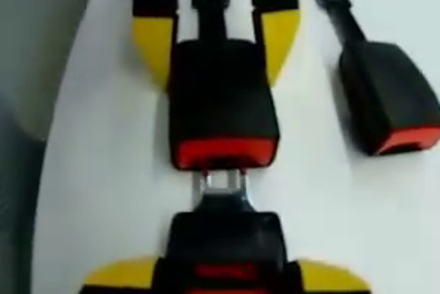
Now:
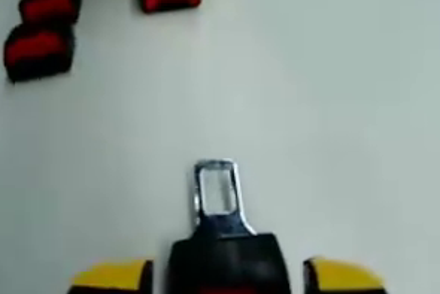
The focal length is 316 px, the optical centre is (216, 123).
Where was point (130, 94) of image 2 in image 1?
out of view
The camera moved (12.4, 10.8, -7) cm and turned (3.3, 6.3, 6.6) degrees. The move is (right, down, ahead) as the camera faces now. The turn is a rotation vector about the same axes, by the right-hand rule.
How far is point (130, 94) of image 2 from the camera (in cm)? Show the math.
Match in image 1: out of view, so can't triangulate
Depth by eye ~ 19.3 cm
